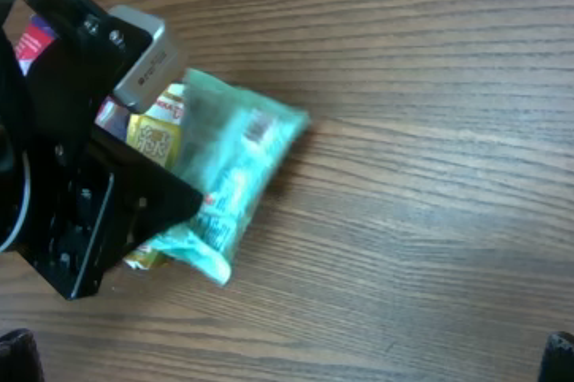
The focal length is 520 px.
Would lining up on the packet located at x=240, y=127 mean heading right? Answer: No.
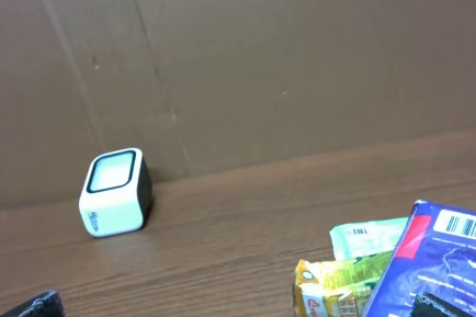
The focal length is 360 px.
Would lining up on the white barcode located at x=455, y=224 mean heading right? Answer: Yes.
